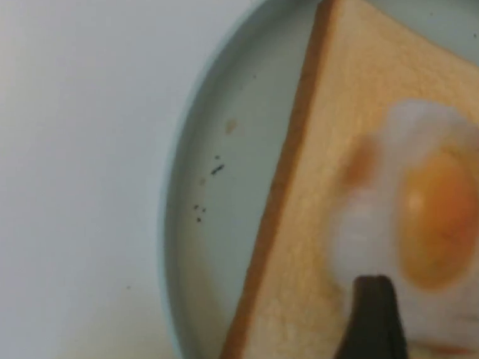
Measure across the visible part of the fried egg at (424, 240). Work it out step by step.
True size ≈ 7.5 cm
Endpoints: (398, 104), (445, 350)
Size in the image = √((445 − 398)² + (350 − 104)²) = 250 px
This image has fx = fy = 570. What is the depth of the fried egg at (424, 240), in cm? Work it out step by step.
Depth = focal length × true size ÷ size in the image = 570 × 7.5 ÷ 250 = 17.1 cm
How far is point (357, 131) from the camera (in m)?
0.17
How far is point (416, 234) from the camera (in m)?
0.16
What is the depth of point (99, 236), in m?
0.17
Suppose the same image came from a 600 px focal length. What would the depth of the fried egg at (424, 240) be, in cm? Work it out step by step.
Depth = focal length × true size ÷ size in the image = 600 × 7.5 ÷ 250 = 18.0 cm
